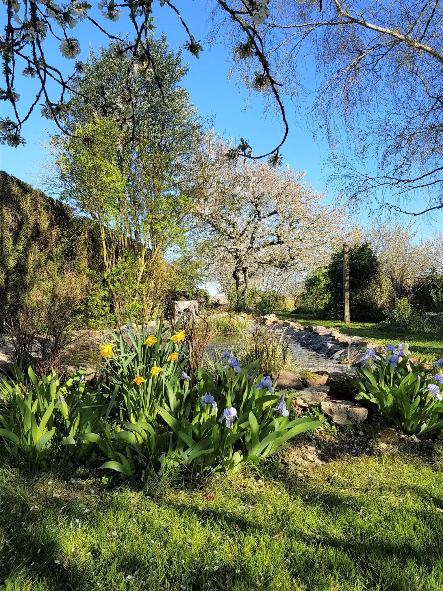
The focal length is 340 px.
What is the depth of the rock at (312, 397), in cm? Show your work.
Edges: (295, 399), (328, 392)
Actual size ≈ 30.2 cm
Apparent size = √((328 - 295)² + (399 - 392)²) = 34 px
Distance = focal length · actual size / apparent size = 340 · 30.2 / 34 = 302.0 cm
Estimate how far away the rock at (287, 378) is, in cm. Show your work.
Edges: (275, 383), (303, 383)
Actual size ≈ 26.5 cm
Apparent size = 303 - 275 = 28 px
Distance = focal length · actual size / apparent size = 340 · 26.5 / 28 = 321.8 cm
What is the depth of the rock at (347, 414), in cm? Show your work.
Edges: (320, 409), (367, 411)
Actual size ≈ 38.8 cm
Apparent size = √((367 - 320)² + (411 - 409)²) = 47 px
Distance = focal length · actual size / apparent size = 340 · 38.8 / 47 = 280.7 cm
